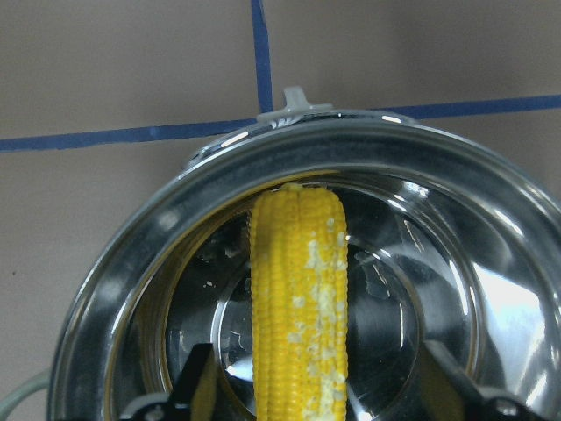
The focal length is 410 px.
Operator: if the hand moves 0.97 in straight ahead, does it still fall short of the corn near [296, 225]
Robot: Yep
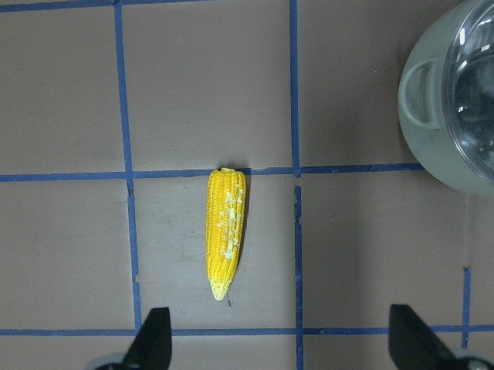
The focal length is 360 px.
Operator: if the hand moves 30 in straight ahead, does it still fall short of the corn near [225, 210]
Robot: Nope
